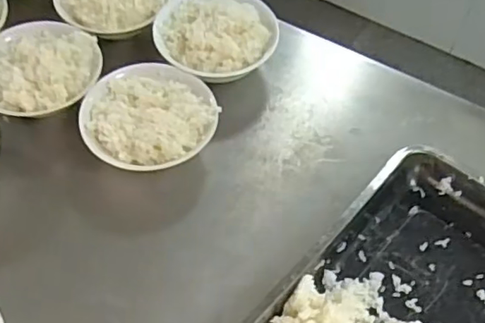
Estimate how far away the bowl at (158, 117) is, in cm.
73.6
